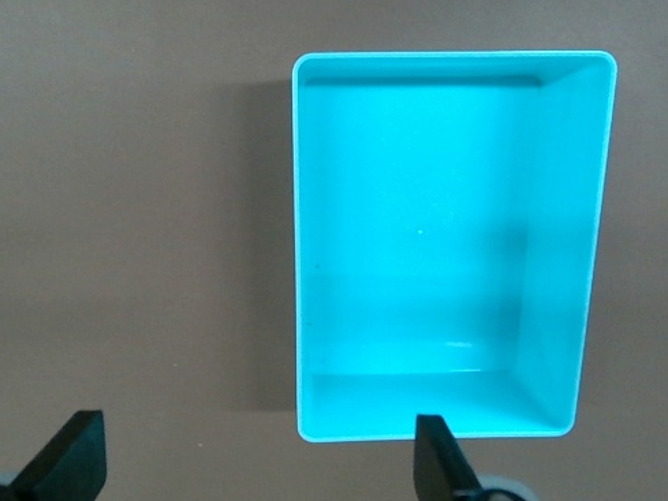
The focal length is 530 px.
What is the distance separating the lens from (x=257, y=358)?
1.760 ft

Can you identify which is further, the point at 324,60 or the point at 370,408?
the point at 370,408

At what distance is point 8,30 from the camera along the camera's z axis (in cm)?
44.2

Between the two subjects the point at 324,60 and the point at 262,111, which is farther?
the point at 262,111

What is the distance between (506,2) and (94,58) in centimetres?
37.0

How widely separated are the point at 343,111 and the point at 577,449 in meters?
0.437

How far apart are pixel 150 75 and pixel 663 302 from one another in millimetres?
546

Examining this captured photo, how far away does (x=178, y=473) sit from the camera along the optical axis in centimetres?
56.2

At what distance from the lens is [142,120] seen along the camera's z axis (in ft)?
1.545

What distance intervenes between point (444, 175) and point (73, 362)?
16.28 inches

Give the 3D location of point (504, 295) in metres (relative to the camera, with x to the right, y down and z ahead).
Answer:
(0.169, 0.044, 0.539)

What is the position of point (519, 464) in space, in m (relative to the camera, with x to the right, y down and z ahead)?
(0.199, 0.231, 0.587)

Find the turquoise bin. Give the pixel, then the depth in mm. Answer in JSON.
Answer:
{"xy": [558, 246], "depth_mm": 475}

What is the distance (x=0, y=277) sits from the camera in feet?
1.627

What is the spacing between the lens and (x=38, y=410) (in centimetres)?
53.3

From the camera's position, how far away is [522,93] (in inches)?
19.37

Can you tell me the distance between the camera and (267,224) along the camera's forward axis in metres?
0.503

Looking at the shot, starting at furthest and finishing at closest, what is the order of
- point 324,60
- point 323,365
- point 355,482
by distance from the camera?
point 355,482 > point 323,365 > point 324,60
